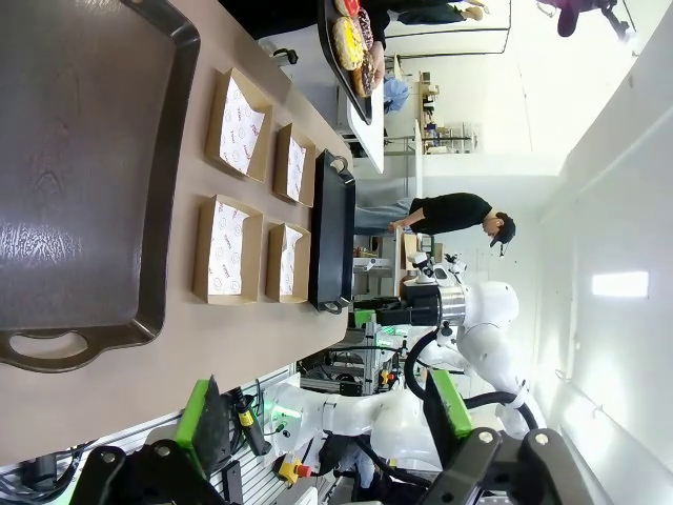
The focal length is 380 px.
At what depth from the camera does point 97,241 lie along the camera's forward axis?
322mm

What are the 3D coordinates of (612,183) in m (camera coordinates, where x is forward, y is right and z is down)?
(2.378, 2.148, -0.572)

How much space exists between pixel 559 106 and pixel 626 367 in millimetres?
3577

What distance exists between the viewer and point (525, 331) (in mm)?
4228

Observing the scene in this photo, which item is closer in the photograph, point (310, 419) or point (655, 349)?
point (310, 419)

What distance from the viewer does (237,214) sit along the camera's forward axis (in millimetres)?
578

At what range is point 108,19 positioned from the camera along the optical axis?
0.295 m

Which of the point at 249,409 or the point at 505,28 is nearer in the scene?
the point at 249,409

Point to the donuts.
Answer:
[353, 43]

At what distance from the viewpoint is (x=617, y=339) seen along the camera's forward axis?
221.0 centimetres

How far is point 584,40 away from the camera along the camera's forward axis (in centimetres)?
320.8

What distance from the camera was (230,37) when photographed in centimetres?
52.0

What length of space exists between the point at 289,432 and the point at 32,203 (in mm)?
919

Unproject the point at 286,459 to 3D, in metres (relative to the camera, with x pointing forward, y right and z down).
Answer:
(1.027, -0.149, 0.605)

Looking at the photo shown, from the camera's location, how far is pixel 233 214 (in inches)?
22.43

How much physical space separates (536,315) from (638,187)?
2569 millimetres

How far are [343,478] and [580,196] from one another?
11.200 feet
